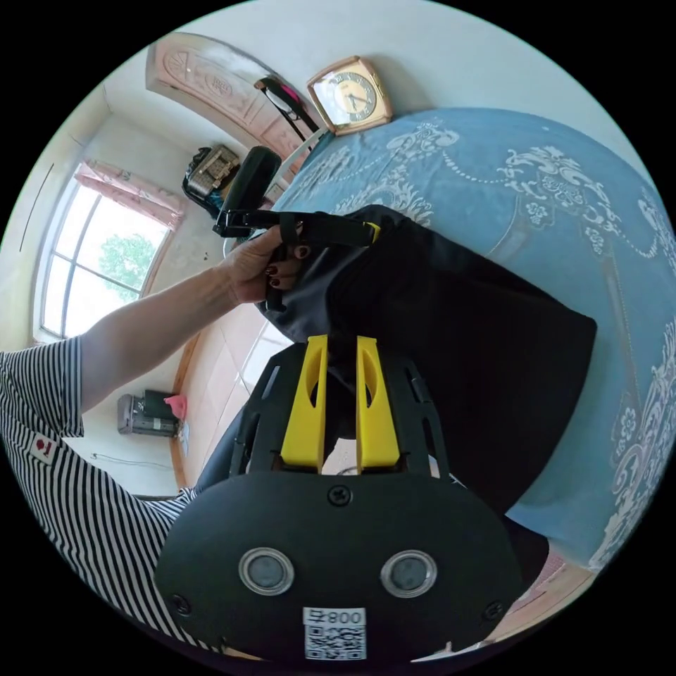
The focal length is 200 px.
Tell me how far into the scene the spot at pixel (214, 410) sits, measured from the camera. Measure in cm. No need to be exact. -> 221
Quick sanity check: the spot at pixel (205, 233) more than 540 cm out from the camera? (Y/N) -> N
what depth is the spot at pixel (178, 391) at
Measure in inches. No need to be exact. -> 134
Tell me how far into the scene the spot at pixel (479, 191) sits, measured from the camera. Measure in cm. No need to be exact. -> 31
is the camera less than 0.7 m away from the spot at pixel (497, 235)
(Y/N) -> Y
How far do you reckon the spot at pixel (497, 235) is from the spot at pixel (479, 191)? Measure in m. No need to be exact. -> 0.15
